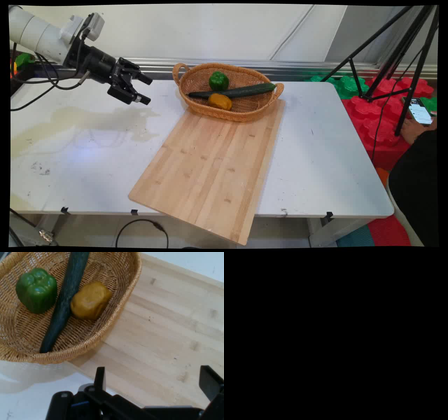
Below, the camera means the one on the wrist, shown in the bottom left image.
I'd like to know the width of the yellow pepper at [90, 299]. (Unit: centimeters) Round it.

9 cm

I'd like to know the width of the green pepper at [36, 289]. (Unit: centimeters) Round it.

8 cm

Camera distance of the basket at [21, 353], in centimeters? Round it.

34 cm

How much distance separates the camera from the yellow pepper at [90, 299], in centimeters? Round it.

41 cm

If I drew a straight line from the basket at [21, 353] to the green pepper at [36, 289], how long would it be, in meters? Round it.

0.12 m

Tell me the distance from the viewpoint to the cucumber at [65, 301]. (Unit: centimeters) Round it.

42 cm

